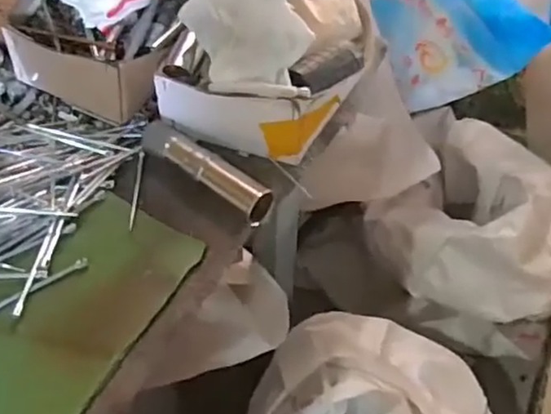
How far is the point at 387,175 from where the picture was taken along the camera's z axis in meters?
0.74

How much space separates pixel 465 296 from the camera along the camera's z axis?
0.83 metres

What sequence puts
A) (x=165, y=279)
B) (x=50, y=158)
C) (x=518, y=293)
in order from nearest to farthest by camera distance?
1. (x=165, y=279)
2. (x=50, y=158)
3. (x=518, y=293)

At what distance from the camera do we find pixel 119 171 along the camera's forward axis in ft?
1.57

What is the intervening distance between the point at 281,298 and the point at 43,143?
26.4cm

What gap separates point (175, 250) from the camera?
0.43m

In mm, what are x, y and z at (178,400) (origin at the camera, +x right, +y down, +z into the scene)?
(-126, 245, 804)

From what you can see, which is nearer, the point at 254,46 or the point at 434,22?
the point at 254,46

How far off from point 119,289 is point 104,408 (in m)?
0.08

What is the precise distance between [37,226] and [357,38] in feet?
0.98

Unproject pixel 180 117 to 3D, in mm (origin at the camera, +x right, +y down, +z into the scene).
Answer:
(-78, -73, 493)

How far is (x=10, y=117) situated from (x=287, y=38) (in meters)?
0.25

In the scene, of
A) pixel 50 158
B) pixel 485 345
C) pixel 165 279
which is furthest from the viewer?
pixel 485 345

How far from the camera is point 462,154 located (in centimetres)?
96.1

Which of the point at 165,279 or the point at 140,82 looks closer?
the point at 165,279

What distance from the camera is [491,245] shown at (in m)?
0.79

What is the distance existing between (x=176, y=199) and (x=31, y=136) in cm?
14.1

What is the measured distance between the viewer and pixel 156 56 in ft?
1.62

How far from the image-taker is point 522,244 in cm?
77.9

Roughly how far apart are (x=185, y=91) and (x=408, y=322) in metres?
0.60

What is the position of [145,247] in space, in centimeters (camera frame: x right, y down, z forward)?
(-9.4, 2.8, 43.7)

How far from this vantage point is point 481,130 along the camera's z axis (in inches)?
38.20

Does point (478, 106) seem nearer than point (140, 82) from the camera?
No
